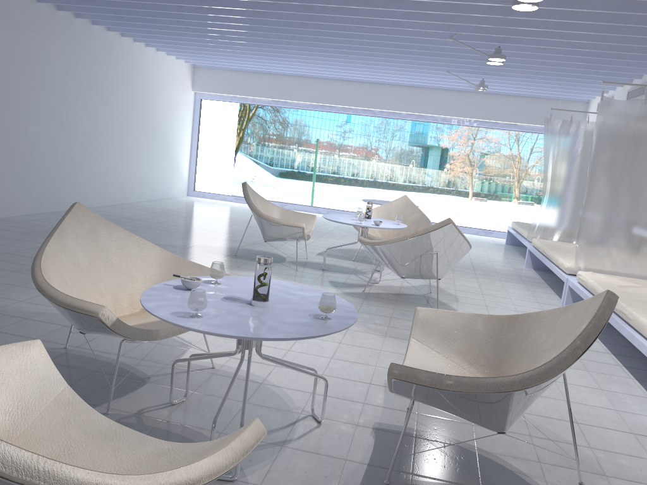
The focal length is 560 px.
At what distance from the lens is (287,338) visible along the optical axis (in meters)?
1.79

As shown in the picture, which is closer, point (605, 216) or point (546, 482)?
point (546, 482)

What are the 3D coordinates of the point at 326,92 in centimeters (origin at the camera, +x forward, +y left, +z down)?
(1009, -5, -270)

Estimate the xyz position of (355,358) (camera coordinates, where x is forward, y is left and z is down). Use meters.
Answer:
(3.20, -0.18, 0.66)

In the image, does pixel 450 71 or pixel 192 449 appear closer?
pixel 192 449

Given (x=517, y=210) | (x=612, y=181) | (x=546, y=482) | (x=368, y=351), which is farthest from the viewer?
(x=517, y=210)

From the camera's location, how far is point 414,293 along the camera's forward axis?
196 inches

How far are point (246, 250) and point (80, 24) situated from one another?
3858 mm

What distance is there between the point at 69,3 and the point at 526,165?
858cm

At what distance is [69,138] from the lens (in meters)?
7.32

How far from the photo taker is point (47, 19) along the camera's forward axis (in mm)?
6622

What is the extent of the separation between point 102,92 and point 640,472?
7736mm

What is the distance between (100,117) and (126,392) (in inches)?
252

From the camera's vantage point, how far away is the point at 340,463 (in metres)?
2.08

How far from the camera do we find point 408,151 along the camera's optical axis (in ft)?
38.3

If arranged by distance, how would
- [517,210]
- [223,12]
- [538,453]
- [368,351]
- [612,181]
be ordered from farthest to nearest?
[517,210]
[223,12]
[612,181]
[368,351]
[538,453]

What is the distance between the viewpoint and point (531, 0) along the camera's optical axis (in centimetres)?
361

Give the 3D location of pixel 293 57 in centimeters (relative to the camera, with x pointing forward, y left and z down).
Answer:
(835, 45, -276)

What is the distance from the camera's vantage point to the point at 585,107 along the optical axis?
30.4ft

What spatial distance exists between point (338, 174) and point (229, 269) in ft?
23.8

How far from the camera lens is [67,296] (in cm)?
217

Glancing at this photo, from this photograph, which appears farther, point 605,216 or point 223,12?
point 223,12
